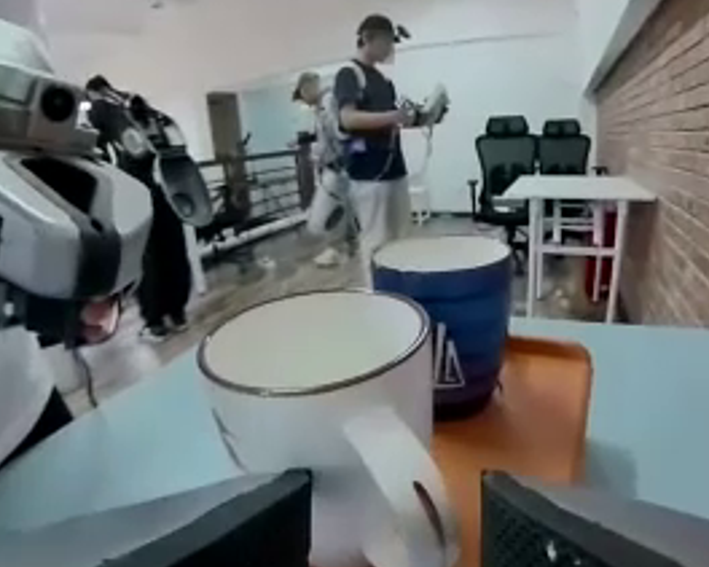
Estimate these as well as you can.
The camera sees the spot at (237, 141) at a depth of 503.5 cm.
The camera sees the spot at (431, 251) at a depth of 22.3 cm.
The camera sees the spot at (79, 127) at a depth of 18.1 cm.
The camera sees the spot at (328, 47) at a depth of 449.7 cm.
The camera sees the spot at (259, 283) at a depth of 327.4 cm.
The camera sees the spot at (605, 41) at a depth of 162.4 cm.
